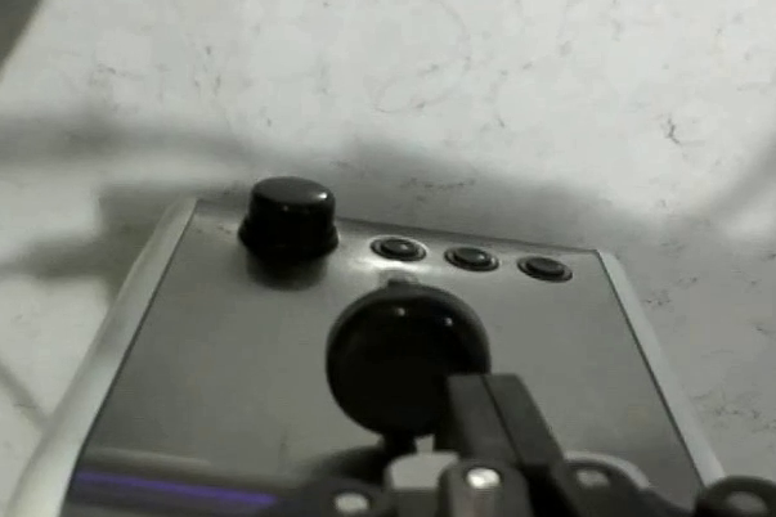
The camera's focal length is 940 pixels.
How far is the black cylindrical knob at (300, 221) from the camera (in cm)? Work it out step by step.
True size ~ 2.7 cm
Edge pixels: (242, 221), (335, 221)
Size in the image = 335 - 242 = 93 px
Depth = focal length * true size / size in the image = 940 * 2.7 / 93 = 27.3 cm
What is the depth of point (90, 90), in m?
0.313
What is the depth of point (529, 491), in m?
0.129
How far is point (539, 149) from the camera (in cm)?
31.3
